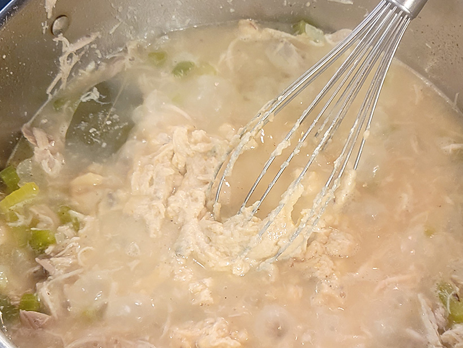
The direct distance between the whisk wire at column 348, row 144 and the soup in pot at column 224, row 281 works out to 9 cm.
The soup in pot is at a depth of 46 cm.
The estimated depth of the whisk wire at column 348, row 144 from the camera is 48 cm.
